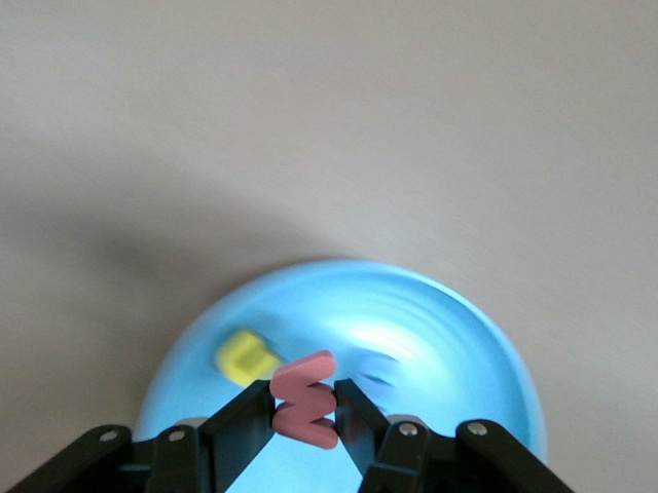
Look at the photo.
Camera distance of the spot at <55, 359>? Report lengths in mm. No need to be exact.

Approx. 198 millimetres

Do you think the spot at <110, 444> or the spot at <621, 105> is closer to the camera?

The spot at <110, 444>

If you stretched a string from the spot at <451, 280> straight to the spot at <475, 413>, how long would it be? Report lengths in mm. No need to be exact.

Approx. 74 millimetres

Find out if the spot at <451, 280> is farther than 460 millimetres from the camera
Reply YES or NO.

NO

What depth would a depth sensor at the camera report for the spot at <496, 319>? Report lengths in mm. No need to be exact.

Approx. 226 millimetres

Looking at this photo, what's the depth of the spot at <475, 413>? Report lengths in mm. No need to be exact.

Approx. 217 millimetres

In this picture, how far from the camera is the spot at <551, 168>? Report lengths in mm. No need to be exact.

Approx. 227 millimetres

